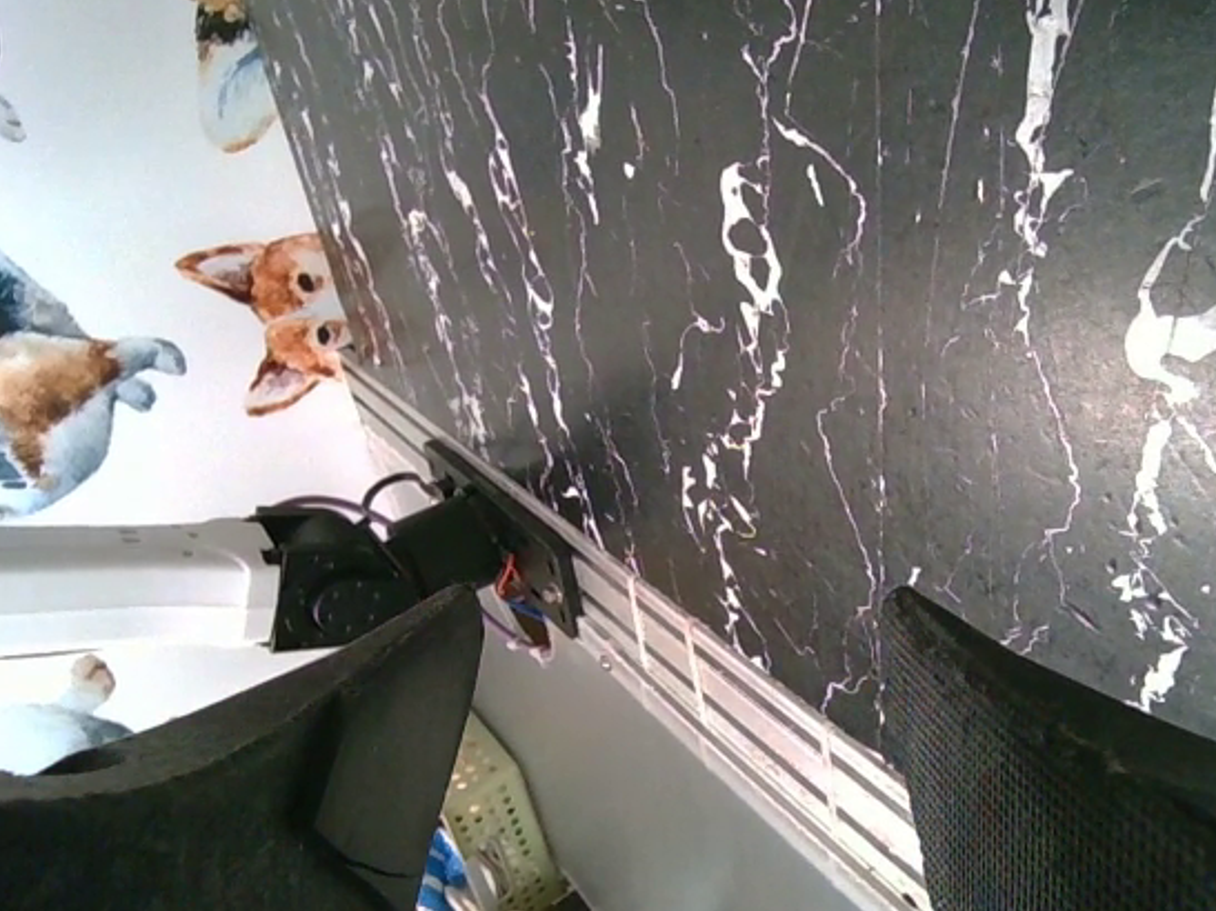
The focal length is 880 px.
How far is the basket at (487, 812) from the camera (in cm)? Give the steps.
Real size ≈ 7.6 cm
Edge pixels: (453, 835), (529, 803)
Apparent size = sqrt((529 - 453)^2 + (835 - 803)^2) = 82 px
Depth = focal length * real size / apparent size = 880 * 7.6 / 82 = 81.6 cm
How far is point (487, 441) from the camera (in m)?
0.539
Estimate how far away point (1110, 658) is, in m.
0.210
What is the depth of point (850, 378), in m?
0.247
